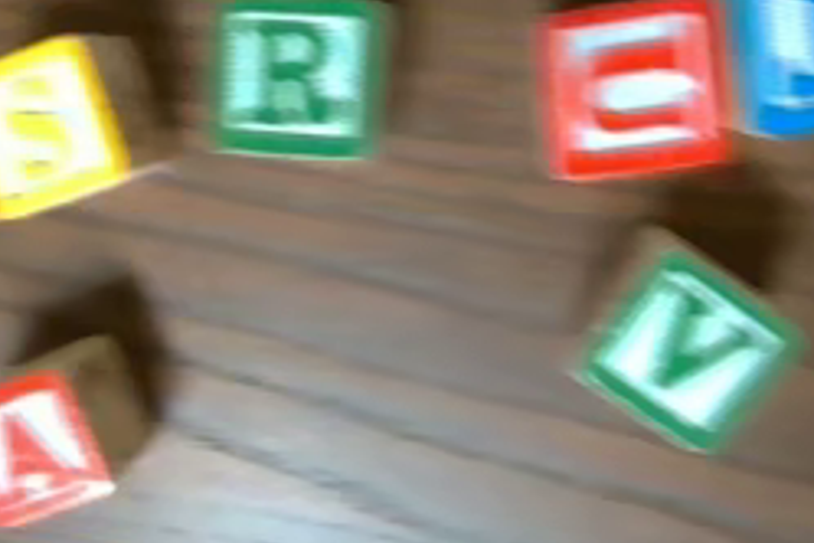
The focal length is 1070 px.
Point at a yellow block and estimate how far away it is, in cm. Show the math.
Position in the image: (31, 112)
Edge pixels: (7, 55), (64, 202)
Size in pixels = sqrt((64 - 7)**2 + (202 - 55)**2) = 158 px
Actual size ~ 3.1 cm
Distance = focal length * actual size / size in pixels = 1070 * 3.1 / 158 = 21.0 cm
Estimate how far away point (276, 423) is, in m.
0.245
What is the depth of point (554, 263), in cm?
22.7
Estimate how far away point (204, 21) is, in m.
0.230
